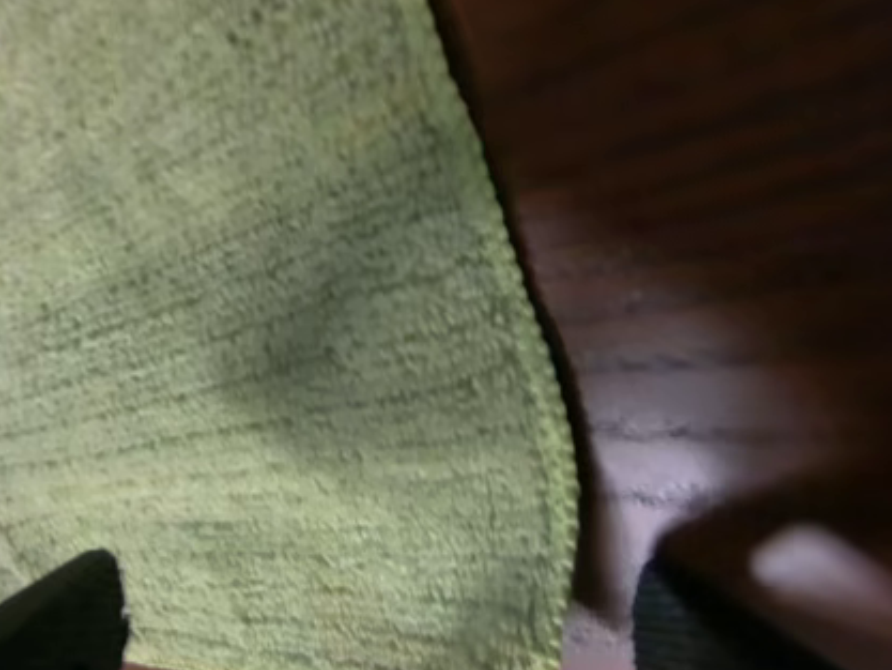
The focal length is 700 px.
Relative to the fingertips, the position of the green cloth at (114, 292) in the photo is higher.
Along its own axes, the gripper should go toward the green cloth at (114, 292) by 5 cm left and 3 cm up.
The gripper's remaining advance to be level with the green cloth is 5 cm.
